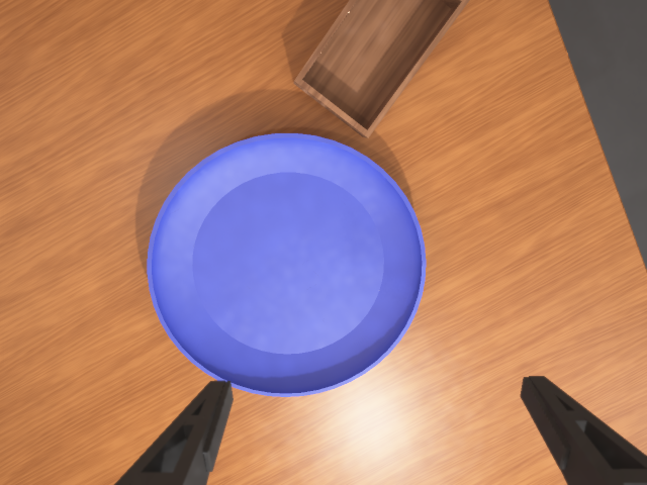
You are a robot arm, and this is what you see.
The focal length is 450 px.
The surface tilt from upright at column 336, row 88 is 90 deg.
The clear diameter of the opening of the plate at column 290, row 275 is 6.9 inches.
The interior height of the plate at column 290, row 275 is 0.6 inches.
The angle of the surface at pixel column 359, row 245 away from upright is 90 deg.
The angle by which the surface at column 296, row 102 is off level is 0 deg.
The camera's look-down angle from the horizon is 74 deg.
